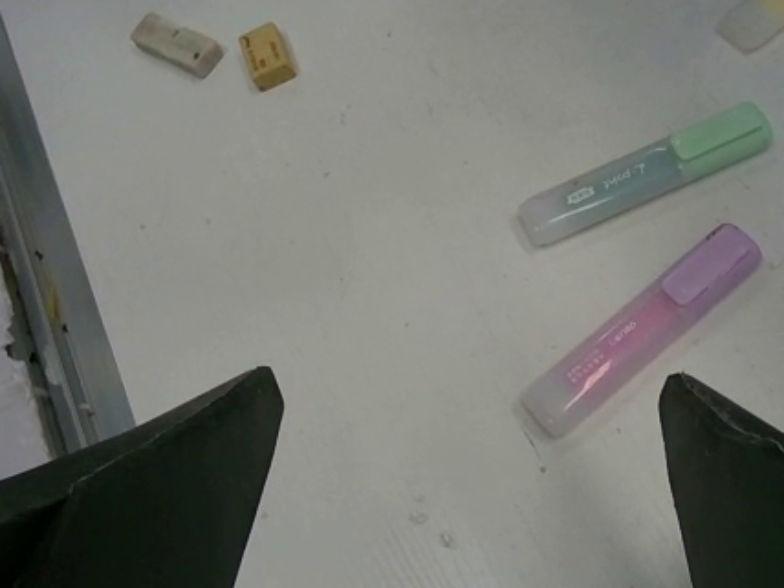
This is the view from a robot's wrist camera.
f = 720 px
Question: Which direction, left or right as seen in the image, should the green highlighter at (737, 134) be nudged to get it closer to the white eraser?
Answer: Left.

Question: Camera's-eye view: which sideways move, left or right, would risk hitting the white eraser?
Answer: Left.

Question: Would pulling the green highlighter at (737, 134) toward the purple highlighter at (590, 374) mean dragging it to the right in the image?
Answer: No.

